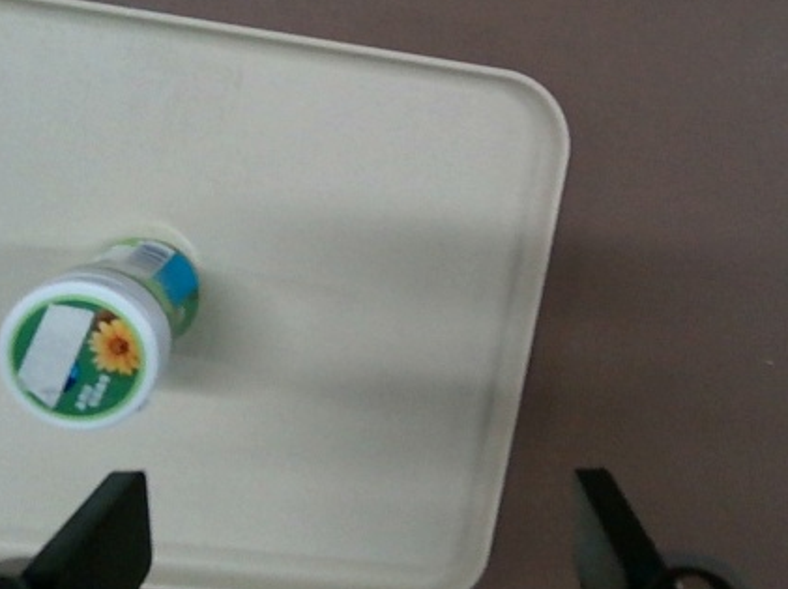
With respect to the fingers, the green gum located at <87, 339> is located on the left.
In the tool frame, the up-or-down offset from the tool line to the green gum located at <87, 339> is 0.4 cm up.
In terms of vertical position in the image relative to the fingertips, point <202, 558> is further down.
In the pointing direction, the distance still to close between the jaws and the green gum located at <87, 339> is 8.9 cm.
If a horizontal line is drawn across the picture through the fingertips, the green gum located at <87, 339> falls above it.
